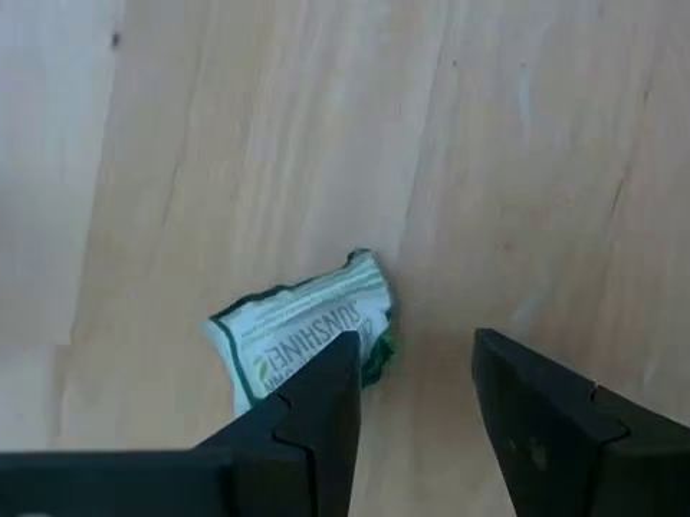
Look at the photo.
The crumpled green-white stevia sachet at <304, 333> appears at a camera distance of 114 mm.
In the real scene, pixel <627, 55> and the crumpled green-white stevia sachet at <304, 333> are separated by 97 mm, point to point.
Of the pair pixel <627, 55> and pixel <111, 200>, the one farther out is pixel <111, 200>.
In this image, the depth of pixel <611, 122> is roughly 99 mm.
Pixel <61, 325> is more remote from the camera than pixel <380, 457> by 28 mm.
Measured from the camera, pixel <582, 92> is 100 mm away.
